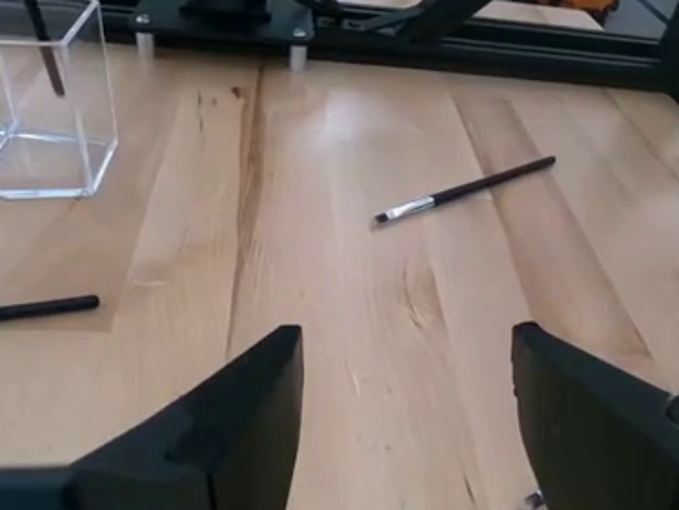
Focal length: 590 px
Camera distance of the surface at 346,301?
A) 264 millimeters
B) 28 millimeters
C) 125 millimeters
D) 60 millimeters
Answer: A
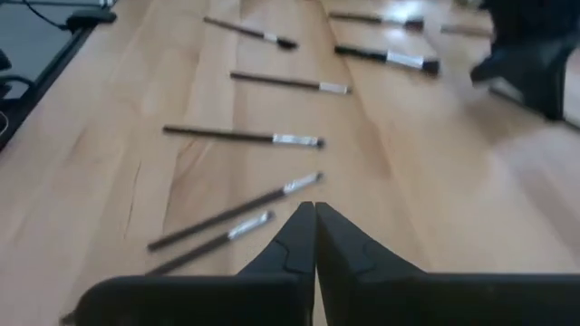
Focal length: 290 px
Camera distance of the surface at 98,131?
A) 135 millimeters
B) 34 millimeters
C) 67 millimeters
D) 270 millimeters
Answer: D
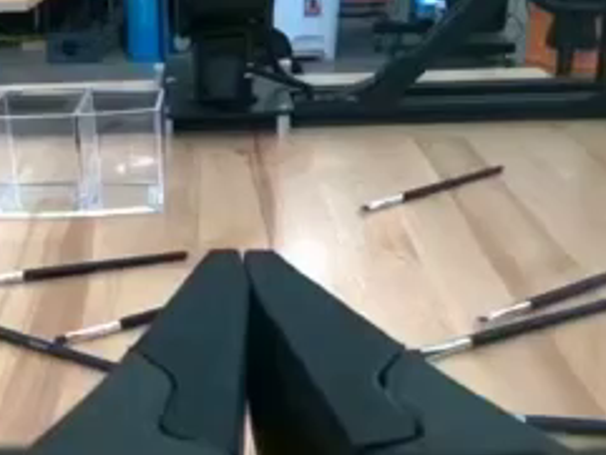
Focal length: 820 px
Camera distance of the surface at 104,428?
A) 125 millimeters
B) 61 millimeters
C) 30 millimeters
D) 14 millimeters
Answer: B
